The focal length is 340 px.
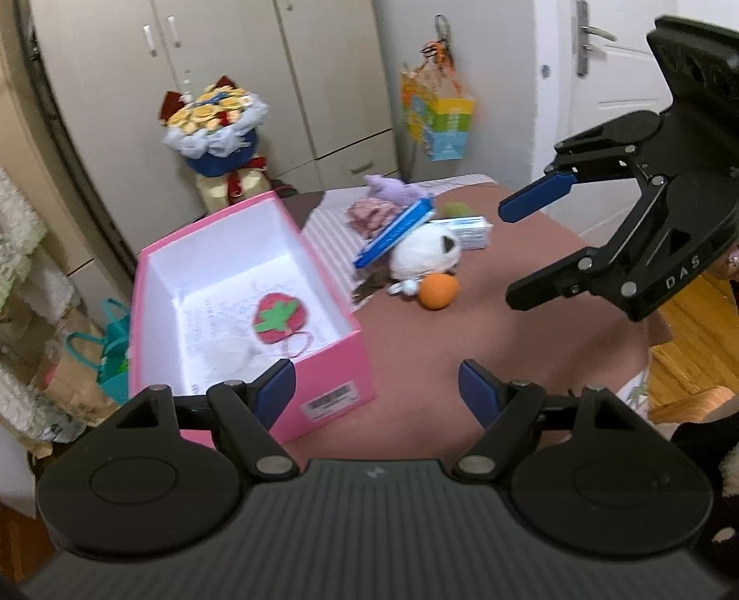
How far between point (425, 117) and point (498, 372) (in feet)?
2.617

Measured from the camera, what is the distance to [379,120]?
3.941ft

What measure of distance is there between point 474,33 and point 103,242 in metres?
1.374

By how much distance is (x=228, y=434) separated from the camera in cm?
7.1

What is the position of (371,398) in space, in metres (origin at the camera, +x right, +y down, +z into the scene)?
(-0.002, 0.110, 0.321)

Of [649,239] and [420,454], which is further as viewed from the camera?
[420,454]

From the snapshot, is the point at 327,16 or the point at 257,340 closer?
the point at 257,340

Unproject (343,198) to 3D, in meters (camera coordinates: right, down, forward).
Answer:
(-0.057, -0.166, 0.645)

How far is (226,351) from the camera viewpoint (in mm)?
323

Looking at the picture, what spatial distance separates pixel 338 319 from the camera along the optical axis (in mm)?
316

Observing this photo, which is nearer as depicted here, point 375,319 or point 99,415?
point 375,319

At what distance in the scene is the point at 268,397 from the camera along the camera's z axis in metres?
0.115

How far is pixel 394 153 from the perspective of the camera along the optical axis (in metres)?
1.333

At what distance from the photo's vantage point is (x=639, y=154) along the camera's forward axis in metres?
0.136

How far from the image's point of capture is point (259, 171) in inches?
33.43

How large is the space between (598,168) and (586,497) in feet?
0.620

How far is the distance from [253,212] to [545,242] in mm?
419

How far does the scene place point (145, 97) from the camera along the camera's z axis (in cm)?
69.8

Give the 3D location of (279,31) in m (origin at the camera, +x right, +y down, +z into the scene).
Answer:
(-0.284, -0.771, 0.810)

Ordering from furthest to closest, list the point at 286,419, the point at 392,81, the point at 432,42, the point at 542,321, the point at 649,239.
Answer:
the point at 392,81
the point at 432,42
the point at 542,321
the point at 286,419
the point at 649,239

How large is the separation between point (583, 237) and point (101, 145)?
1.615 meters

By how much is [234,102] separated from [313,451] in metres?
0.757

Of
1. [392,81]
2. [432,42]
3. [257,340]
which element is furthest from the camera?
[392,81]
